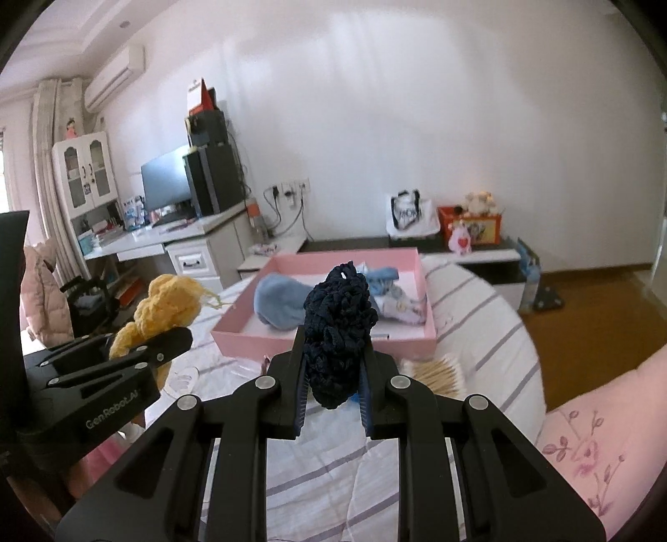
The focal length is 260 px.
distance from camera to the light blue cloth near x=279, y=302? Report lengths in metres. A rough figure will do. 0.40 metres
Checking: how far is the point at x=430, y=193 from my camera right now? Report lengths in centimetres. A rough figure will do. 149 centimetres
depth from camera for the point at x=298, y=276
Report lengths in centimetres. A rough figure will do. 58 centimetres
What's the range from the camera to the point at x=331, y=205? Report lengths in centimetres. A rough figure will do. 167 centimetres
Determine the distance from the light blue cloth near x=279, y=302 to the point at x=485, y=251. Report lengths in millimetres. 1284 millimetres
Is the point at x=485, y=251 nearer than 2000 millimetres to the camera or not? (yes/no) yes
